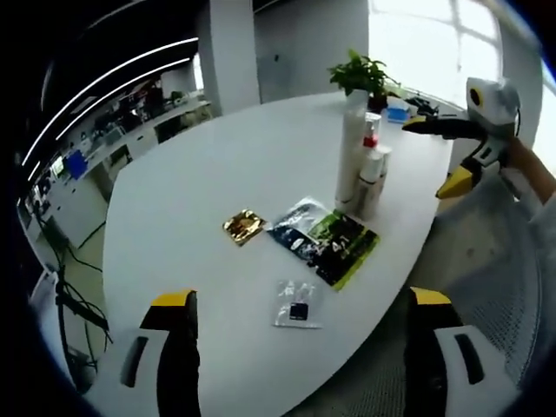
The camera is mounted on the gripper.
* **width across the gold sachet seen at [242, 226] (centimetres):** 6.1
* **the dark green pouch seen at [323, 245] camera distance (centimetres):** 27.3
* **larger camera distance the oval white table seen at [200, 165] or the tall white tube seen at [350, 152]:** oval white table
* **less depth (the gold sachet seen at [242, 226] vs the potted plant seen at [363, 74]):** gold sachet
